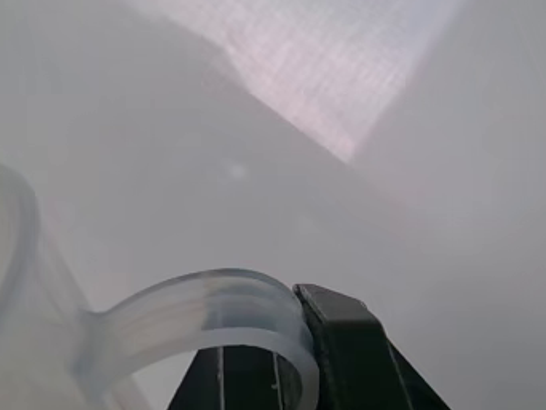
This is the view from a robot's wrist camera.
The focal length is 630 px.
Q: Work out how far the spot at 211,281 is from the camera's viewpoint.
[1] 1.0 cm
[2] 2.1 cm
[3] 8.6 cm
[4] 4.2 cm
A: [3] 8.6 cm
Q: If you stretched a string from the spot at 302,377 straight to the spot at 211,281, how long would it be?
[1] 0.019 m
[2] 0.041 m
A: [1] 0.019 m
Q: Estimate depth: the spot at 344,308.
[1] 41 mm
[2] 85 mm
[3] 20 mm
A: [2] 85 mm
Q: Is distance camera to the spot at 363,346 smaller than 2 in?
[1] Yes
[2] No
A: [2] No
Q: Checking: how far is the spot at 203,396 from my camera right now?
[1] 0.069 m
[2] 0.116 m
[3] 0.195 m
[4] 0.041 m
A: [1] 0.069 m
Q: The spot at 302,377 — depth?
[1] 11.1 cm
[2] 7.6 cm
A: [2] 7.6 cm
